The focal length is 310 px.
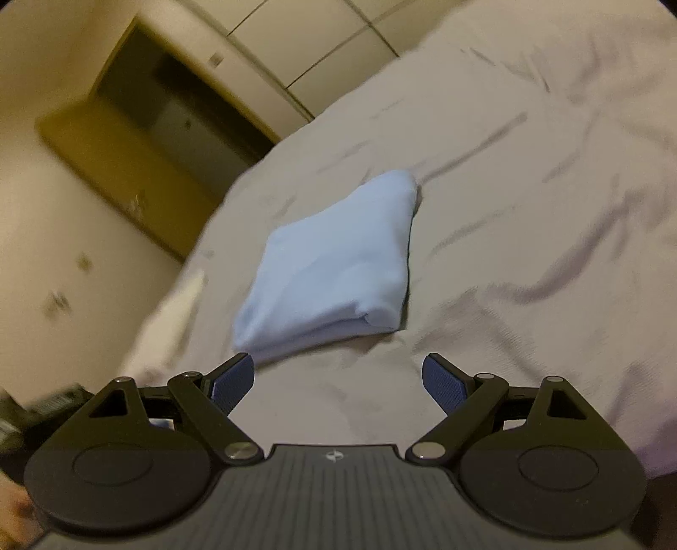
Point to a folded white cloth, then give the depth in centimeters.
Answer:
(169, 321), 71.8 centimeters

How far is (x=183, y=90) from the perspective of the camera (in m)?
2.443

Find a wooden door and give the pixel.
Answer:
(126, 140)

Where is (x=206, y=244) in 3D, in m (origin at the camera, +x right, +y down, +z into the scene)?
(-0.487, -0.169, 1.065)

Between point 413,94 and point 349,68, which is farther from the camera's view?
point 349,68

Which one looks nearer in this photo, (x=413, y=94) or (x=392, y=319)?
(x=392, y=319)

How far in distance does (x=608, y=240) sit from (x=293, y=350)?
0.986 ft

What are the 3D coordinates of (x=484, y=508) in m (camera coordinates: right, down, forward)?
(0.024, 0.037, 0.040)

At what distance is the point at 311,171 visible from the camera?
2.495ft

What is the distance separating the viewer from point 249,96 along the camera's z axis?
78.05 inches

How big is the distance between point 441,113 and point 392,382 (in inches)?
19.57

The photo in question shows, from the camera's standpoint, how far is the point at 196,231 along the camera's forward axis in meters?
2.199

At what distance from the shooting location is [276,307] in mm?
314

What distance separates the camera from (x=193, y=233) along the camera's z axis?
7.092 feet

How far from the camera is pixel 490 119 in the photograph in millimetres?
378

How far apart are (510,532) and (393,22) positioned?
2.442 metres

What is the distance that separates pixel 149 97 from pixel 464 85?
341.9 cm

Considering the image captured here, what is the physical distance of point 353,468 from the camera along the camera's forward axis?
5.3cm
